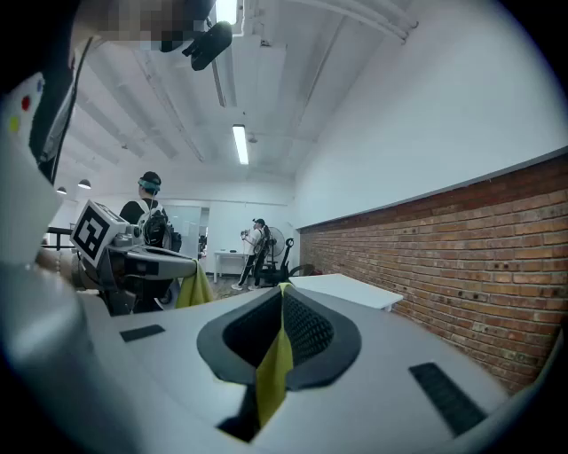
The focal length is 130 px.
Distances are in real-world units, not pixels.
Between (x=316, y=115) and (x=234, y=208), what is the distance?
3.128 m

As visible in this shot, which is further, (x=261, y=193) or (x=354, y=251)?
(x=261, y=193)

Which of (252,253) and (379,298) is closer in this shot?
(379,298)

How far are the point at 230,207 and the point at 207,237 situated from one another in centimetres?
109.9

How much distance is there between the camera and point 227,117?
85.57 inches

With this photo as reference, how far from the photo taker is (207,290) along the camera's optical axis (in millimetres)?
196

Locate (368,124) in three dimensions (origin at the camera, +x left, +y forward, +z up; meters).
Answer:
(-0.895, 1.094, 1.052)

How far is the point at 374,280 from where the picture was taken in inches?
46.64

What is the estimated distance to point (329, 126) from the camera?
193.1cm

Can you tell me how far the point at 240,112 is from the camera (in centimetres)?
205.7

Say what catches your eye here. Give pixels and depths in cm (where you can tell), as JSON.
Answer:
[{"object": "table", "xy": [346, 288], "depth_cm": 97.9}, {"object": "tablecloth", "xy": [276, 364]}]

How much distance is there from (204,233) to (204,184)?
1.495 metres

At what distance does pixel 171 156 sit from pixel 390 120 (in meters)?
5.461

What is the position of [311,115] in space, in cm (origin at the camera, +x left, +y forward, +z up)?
(-45.2, 190.1, 183.5)

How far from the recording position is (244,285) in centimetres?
305.1

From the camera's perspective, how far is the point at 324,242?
242.6cm

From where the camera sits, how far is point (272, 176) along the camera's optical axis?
4.102 meters

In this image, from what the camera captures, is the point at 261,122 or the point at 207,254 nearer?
the point at 261,122
